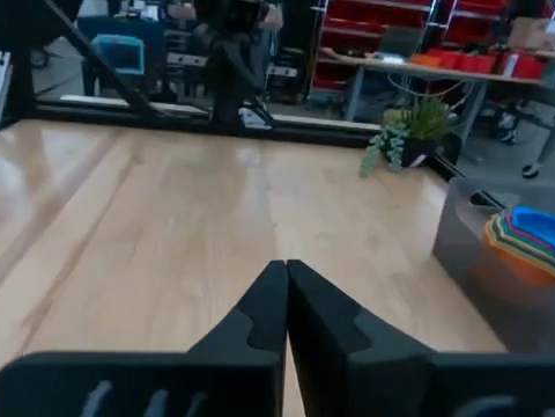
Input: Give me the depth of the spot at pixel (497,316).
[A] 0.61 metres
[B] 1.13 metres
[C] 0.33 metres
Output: [C]
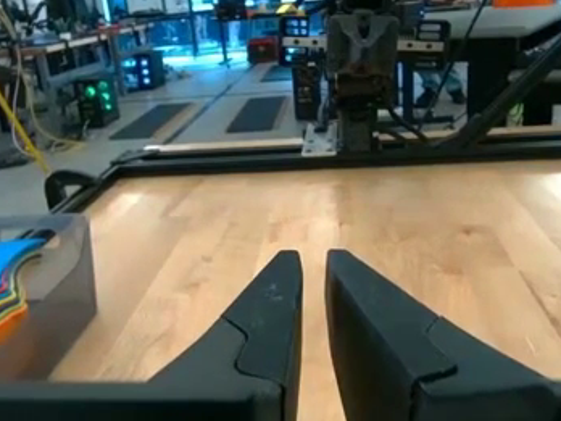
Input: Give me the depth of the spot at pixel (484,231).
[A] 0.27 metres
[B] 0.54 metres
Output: [B]
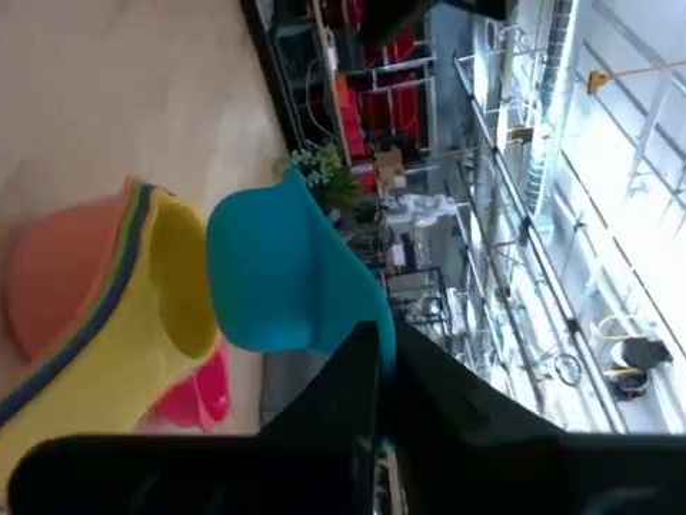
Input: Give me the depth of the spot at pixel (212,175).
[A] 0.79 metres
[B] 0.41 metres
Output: [B]
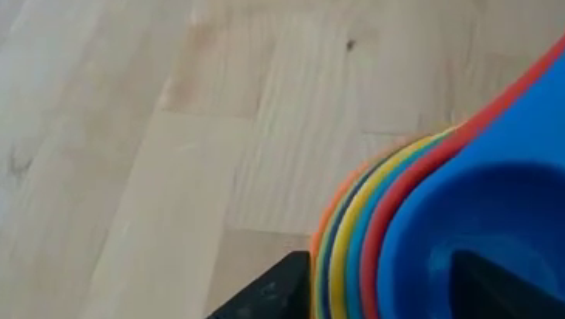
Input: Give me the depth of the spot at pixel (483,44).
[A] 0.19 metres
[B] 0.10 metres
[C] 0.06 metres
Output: [A]
